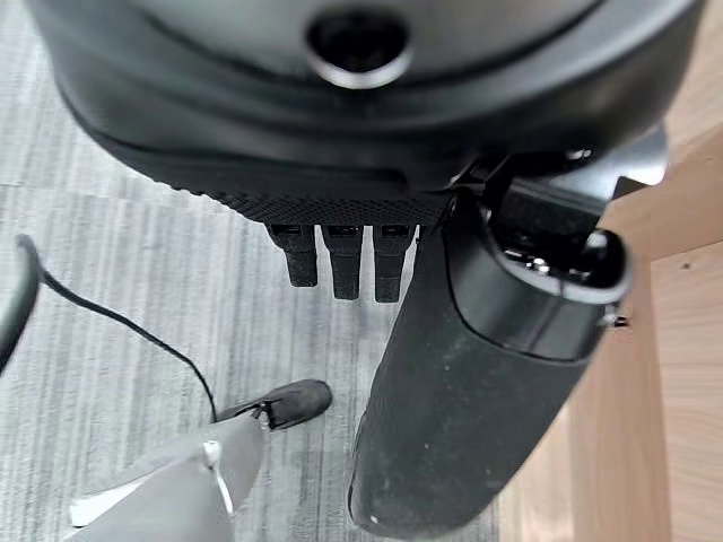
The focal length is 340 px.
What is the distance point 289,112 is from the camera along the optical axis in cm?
4.8

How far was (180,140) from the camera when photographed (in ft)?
0.171

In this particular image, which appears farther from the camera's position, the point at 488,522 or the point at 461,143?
the point at 488,522

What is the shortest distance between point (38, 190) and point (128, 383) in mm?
336

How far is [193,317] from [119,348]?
0.112 m

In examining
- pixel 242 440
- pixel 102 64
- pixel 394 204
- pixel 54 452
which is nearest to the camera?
pixel 102 64

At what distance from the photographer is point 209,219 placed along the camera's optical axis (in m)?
0.587

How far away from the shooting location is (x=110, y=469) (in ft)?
1.657

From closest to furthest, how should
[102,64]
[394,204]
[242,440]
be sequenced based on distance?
[102,64] < [394,204] < [242,440]

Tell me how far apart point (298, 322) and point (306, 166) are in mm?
557

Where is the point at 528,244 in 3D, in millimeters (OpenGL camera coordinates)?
(26, 7, -61)

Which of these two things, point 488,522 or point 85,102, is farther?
point 488,522

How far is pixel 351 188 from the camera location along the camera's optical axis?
0.204 ft

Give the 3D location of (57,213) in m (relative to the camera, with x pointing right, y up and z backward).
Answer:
(-0.504, 0.111, -0.536)

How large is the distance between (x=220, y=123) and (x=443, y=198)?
4.7 cm

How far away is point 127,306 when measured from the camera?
53.9 centimetres

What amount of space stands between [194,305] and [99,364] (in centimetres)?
15.6

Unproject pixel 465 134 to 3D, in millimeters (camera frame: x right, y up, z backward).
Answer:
(13, 22, -50)

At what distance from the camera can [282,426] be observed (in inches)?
20.37

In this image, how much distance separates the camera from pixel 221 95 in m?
0.046

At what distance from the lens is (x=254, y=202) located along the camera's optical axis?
90 mm

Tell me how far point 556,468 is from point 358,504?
63.6 cm

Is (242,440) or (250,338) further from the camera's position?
(250,338)
